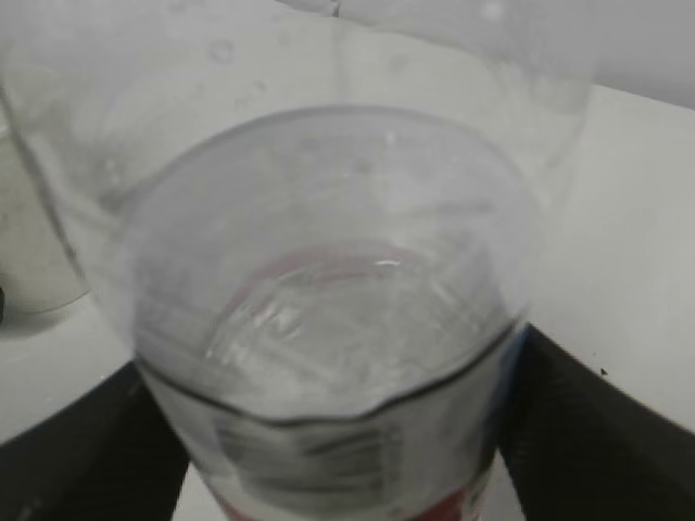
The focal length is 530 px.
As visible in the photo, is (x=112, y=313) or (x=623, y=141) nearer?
(x=112, y=313)

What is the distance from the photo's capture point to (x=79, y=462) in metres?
0.069

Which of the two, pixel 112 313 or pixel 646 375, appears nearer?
pixel 646 375

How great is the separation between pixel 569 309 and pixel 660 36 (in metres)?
0.219

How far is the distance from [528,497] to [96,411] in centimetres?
7.7

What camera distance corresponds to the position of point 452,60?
40.3 cm

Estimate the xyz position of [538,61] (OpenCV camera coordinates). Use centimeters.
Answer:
(13.8, -13.2, 39.3)

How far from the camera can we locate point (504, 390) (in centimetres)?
10.9

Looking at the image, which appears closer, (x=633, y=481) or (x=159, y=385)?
(x=633, y=481)

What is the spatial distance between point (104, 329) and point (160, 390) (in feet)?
0.513

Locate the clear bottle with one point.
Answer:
(327,305)

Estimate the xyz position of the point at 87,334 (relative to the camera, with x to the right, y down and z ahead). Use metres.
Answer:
(-0.114, 0.041, 0.233)

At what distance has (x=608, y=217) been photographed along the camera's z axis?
262 millimetres

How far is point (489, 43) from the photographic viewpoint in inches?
16.36

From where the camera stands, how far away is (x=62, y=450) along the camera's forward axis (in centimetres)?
7.2

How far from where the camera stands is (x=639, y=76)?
358 mm

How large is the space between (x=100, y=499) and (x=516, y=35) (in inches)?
15.99

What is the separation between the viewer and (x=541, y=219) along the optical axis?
0.868 ft
